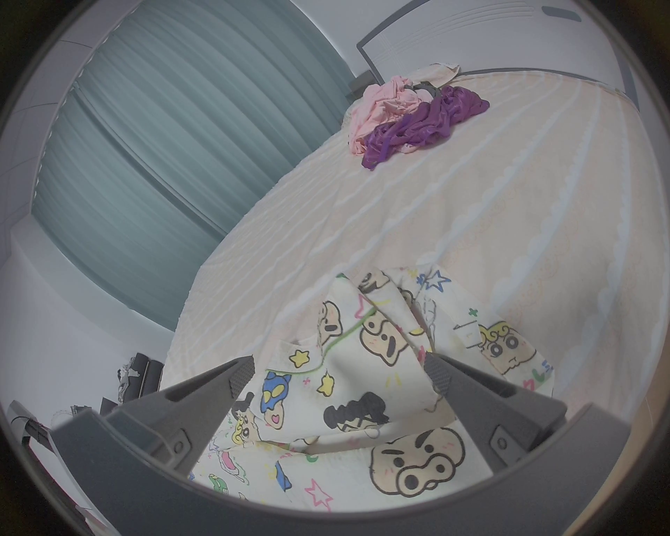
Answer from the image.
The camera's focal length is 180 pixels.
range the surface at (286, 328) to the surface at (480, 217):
26.1 cm.
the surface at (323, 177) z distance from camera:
53.1 cm.
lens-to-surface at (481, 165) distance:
18.5 cm.
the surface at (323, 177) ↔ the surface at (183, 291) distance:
192.4 cm.
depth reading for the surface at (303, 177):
70.3 cm.
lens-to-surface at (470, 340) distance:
9.7 cm.
